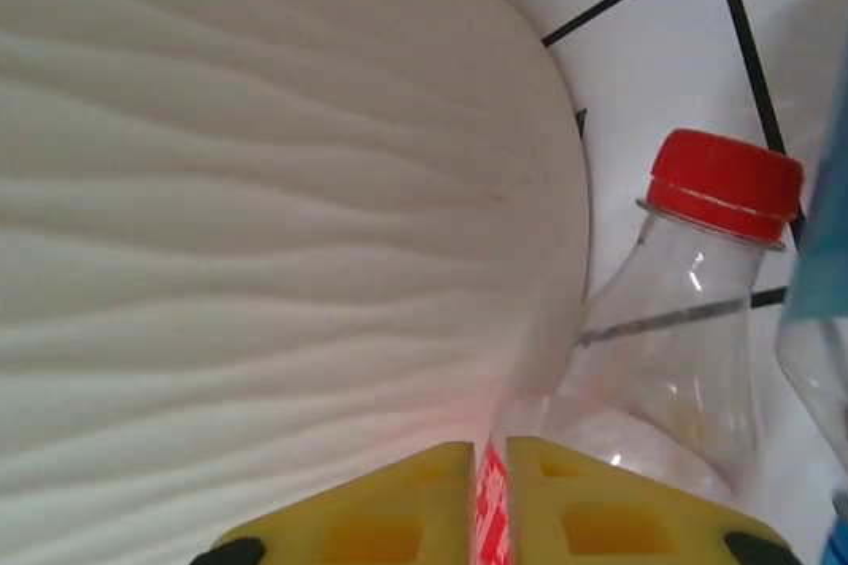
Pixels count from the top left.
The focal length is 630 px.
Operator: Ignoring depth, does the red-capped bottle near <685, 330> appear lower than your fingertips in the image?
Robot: No.
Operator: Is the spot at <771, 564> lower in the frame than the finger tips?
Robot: Yes.
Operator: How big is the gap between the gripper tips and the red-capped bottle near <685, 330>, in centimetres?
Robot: About 9.3 cm straight-line.
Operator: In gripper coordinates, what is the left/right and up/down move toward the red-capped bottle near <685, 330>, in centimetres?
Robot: Move the gripper 5.4 cm to the right and 2.4 cm down.
